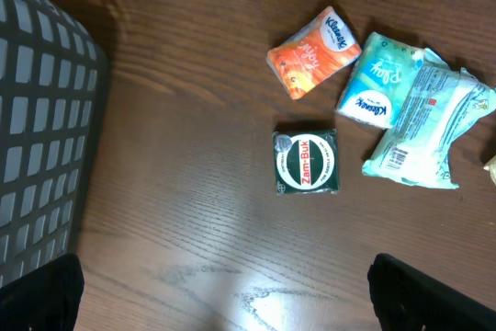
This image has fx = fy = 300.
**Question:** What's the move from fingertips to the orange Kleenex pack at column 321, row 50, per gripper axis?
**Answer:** Right by 8.9 centimeters / up by 4.8 centimeters / forward by 21.7 centimeters

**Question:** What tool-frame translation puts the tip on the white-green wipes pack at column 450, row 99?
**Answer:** Right by 19.5 centimeters / up by 1.1 centimeters / forward by 18.2 centimeters

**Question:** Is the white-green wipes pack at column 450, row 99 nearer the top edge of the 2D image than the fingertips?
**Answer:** Yes

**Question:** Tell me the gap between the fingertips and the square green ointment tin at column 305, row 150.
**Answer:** 22.0 centimeters

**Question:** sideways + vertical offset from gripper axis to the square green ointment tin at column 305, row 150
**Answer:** Right by 8.1 centimeters / down by 4.4 centimeters

